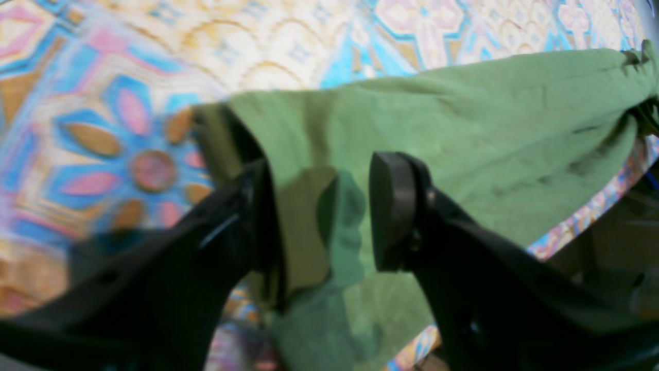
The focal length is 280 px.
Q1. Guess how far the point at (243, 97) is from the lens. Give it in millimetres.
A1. 129

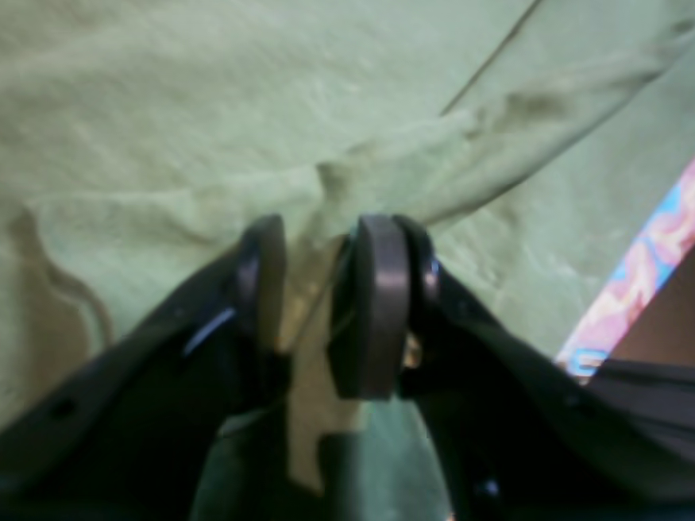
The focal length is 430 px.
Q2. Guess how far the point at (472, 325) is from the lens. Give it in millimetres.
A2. 82

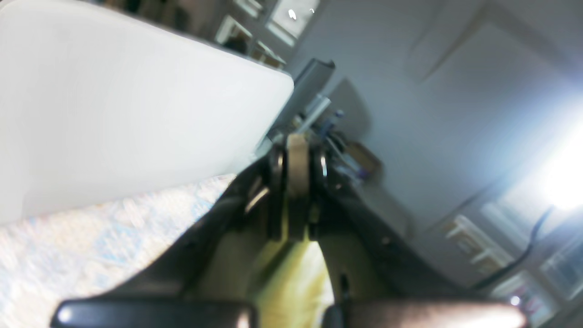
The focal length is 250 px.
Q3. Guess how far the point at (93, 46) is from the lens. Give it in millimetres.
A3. 346

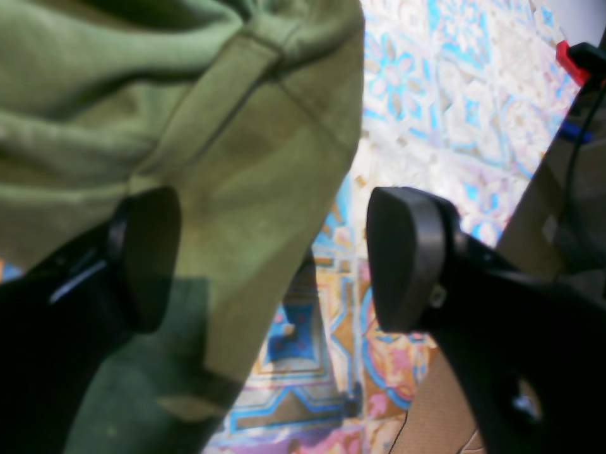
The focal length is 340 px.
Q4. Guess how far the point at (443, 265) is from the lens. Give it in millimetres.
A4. 75

